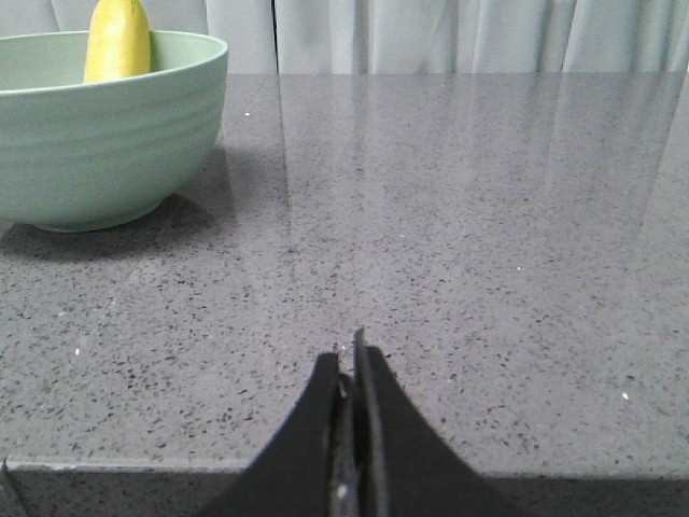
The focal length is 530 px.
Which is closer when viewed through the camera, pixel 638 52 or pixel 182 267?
pixel 182 267

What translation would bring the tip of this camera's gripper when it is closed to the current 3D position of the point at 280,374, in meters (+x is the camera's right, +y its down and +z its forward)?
(-0.028, 0.021, 0.102)

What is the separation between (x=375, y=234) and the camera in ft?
1.056

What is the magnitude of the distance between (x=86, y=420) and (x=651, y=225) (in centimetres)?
32.3

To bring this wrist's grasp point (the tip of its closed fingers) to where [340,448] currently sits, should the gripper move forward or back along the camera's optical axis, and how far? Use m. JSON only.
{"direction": "back", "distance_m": 0.032}

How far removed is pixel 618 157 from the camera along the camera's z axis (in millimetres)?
433

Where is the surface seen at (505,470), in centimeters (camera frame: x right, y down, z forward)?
(5.5, 7.5, 17.9)

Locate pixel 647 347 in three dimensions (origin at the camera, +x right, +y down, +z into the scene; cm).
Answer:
(13.2, 4.4, 23.0)

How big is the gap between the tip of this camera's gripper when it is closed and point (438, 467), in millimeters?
47

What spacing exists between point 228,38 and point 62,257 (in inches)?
19.77

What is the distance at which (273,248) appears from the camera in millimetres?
308

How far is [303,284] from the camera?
0.274 m

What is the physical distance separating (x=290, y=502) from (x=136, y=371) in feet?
0.581

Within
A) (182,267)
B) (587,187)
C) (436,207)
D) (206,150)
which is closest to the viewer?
(182,267)

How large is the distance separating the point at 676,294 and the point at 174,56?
0.357 meters

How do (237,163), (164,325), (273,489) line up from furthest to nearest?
(237,163) → (164,325) → (273,489)

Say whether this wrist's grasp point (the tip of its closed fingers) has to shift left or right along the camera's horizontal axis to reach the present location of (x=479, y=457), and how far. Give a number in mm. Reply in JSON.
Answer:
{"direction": "right", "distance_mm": 44}

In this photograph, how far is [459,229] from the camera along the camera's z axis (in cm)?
32.7

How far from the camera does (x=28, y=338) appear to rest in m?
0.239

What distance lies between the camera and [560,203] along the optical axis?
358mm

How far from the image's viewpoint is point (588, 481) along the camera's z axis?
17.7 centimetres

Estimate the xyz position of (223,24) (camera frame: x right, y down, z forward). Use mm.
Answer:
(-155, -293, 704)

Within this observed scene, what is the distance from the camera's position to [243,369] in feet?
0.723

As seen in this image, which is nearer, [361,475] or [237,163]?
[361,475]

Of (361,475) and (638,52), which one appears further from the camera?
(638,52)

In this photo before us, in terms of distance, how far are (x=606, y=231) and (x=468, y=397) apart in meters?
0.175

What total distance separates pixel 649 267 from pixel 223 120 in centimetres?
41.1
